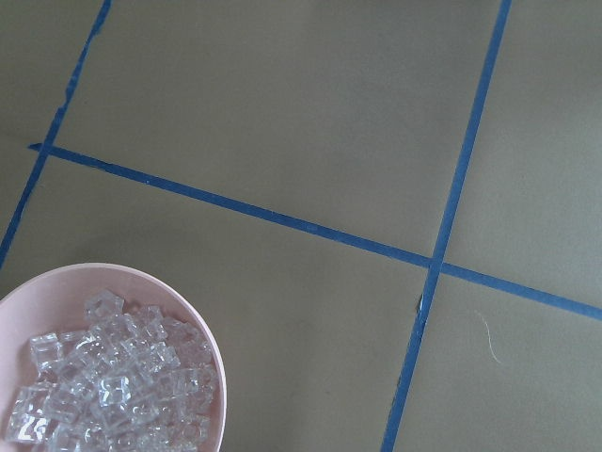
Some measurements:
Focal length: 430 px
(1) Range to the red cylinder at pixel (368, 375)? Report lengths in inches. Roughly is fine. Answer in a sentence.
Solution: I can't spot any red cylinder.
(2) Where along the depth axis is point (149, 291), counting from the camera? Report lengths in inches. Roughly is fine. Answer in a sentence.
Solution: Point (149, 291) sits 14 inches from the camera.
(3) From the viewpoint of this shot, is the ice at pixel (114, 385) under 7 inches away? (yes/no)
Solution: no
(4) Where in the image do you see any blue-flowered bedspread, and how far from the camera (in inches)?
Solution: I can't find the blue-flowered bedspread in this picture.
